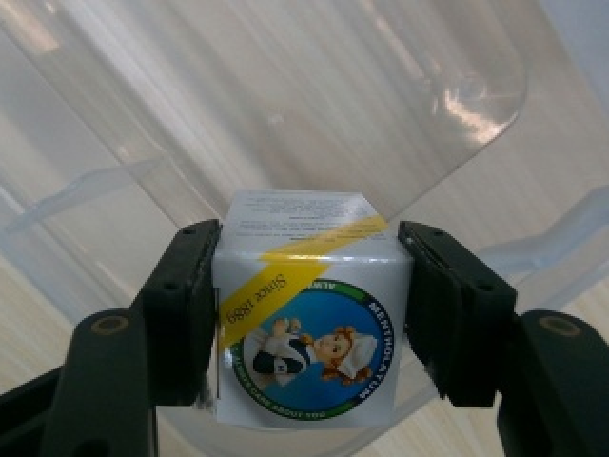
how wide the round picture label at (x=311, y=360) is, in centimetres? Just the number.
3.2

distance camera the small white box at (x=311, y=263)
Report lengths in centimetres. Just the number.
8.1

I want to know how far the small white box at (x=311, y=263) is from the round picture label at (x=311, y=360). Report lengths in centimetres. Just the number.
2.1

